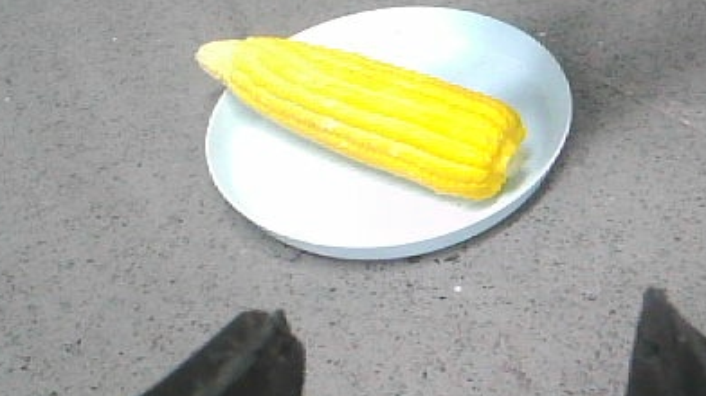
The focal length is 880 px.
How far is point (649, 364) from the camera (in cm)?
11.4
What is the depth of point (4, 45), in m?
0.56
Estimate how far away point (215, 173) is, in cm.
41.9
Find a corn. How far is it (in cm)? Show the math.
Pixel: (440, 134)
Edge pixels: (338, 152), (374, 59)
Span in the image = √((374 - 338)² + (152 - 59)²) = 100 px
Physical span ≈ 4.8 cm
Distance from the camera = focal length · physical span / span in the image = 880 · 4.8 / 100 = 42.2 cm
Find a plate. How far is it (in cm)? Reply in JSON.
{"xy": [328, 206], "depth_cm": 41.8}
